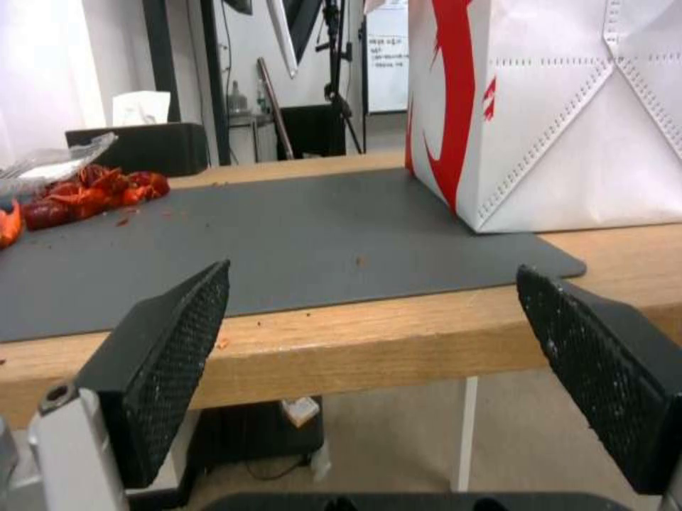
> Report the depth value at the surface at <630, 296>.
Its depth is about 17.0 centimeters.
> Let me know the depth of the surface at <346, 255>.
It's 25.3 centimeters away.
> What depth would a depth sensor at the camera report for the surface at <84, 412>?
It's about 6.5 centimeters away.
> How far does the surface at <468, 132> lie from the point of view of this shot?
The depth is 27.1 centimeters.
